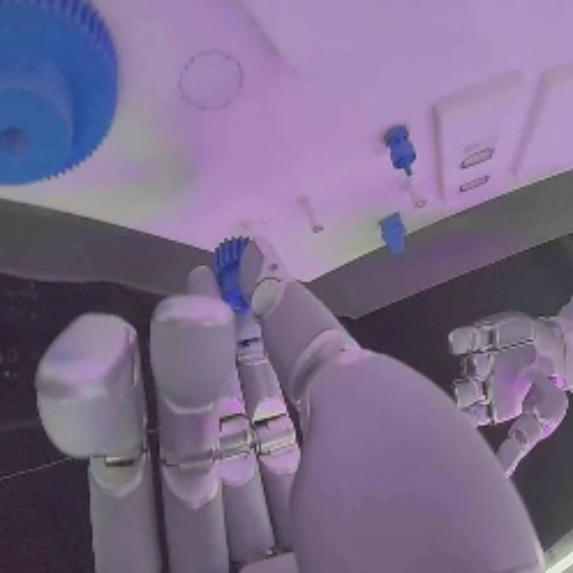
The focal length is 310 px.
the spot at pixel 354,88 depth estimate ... 5.1 inches
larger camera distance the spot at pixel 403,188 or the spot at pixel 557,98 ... The spot at pixel 403,188
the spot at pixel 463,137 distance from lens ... 6.3 inches
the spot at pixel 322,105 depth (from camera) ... 5.4 inches
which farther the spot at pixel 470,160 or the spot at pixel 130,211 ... The spot at pixel 470,160
